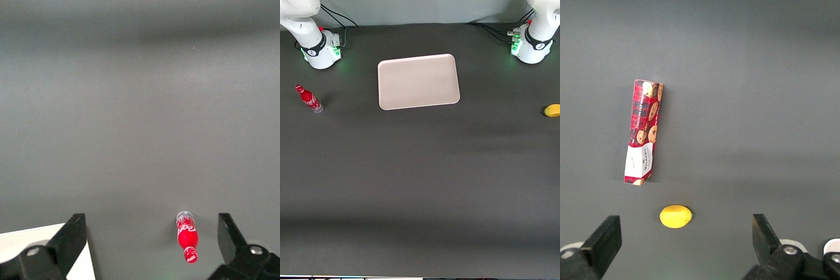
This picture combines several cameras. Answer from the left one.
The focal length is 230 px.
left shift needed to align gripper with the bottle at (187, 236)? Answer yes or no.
no
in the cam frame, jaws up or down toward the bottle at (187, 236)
down
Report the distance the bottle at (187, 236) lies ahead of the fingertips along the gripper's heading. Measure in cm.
37.3
